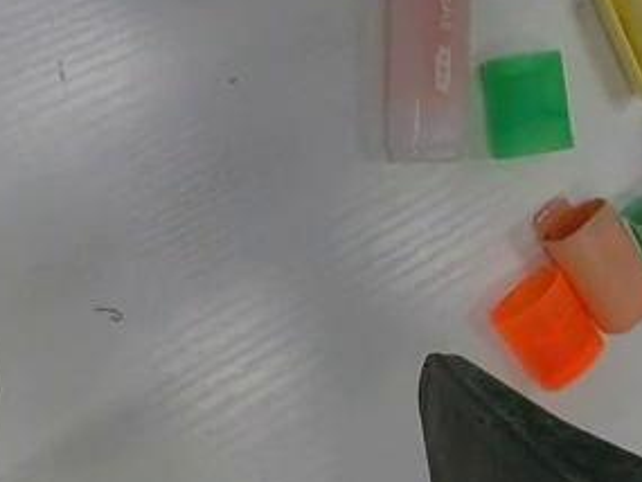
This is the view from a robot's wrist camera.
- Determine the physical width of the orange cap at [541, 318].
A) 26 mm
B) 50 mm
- A
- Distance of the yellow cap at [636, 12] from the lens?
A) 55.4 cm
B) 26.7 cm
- B
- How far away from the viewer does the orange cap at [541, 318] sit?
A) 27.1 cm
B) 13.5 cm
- A
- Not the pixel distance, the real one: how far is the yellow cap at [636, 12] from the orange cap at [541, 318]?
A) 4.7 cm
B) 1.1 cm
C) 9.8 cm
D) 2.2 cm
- C
